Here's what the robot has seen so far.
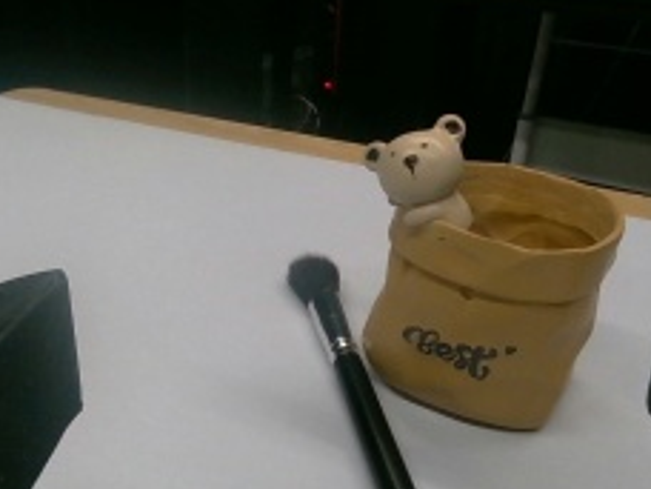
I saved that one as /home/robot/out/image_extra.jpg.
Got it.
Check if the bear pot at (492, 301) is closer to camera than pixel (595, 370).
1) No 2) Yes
2)
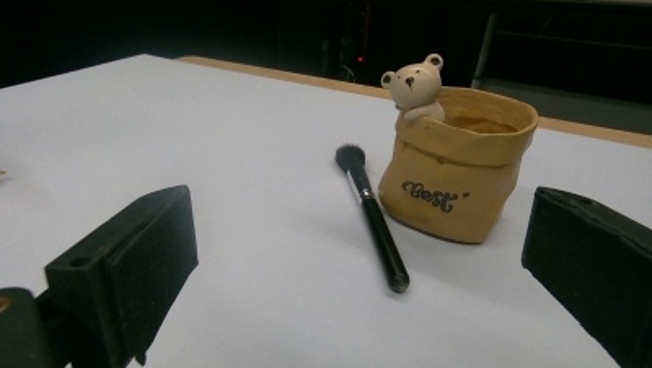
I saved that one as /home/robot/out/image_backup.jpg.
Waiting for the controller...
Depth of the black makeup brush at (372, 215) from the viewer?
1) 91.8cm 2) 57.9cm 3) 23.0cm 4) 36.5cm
3)
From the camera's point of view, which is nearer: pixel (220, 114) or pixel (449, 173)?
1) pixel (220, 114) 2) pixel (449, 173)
2)
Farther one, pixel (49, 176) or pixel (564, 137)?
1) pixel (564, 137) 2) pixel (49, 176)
1)
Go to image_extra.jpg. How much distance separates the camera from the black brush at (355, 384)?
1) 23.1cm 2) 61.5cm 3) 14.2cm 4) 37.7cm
1)
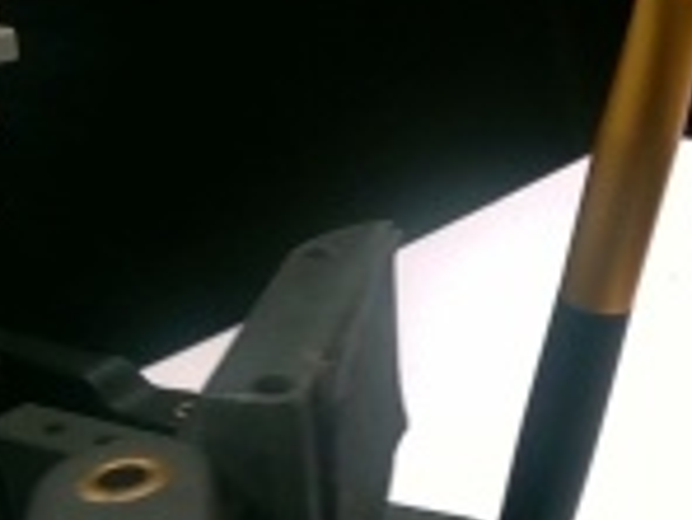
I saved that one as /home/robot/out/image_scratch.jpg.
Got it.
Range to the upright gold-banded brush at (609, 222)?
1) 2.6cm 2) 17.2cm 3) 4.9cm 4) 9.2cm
4)
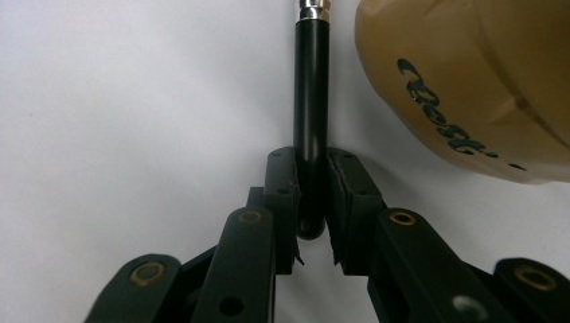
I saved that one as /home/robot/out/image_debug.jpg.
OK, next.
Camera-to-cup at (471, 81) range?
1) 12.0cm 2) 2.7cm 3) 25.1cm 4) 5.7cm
4)
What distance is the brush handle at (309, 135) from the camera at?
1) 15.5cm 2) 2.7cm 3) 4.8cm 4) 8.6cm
4)
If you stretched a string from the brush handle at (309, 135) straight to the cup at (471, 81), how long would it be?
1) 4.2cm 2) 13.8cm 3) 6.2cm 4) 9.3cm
1)
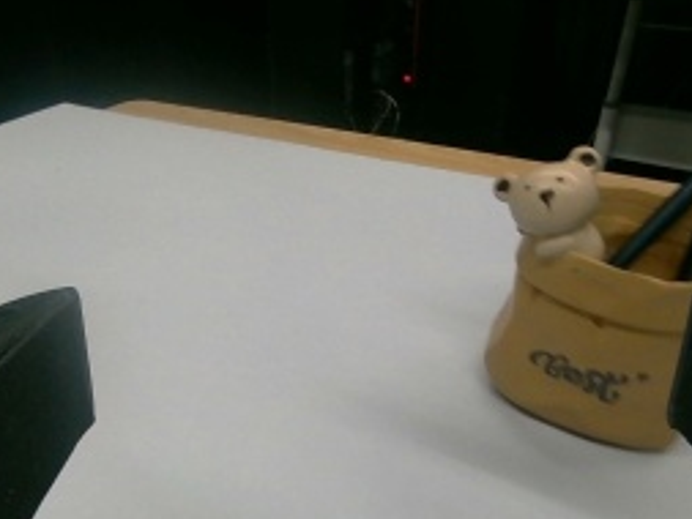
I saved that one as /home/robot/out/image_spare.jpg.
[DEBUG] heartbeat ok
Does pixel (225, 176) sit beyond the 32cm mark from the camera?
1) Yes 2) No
1)
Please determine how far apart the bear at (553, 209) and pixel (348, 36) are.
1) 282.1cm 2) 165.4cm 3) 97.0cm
2)
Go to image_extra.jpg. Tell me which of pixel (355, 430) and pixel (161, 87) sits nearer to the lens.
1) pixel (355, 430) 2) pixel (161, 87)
1)
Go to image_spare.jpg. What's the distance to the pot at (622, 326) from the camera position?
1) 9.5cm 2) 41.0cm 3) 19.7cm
3)
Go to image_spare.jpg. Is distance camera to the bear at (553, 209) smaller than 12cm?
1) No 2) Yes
1)
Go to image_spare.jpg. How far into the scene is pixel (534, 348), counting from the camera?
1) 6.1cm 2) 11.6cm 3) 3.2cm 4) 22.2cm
4)
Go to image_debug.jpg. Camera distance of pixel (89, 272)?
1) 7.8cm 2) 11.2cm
2)
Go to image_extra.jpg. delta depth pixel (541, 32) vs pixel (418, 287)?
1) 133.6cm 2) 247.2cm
1)
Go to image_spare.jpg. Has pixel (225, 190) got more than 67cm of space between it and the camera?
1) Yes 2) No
2)
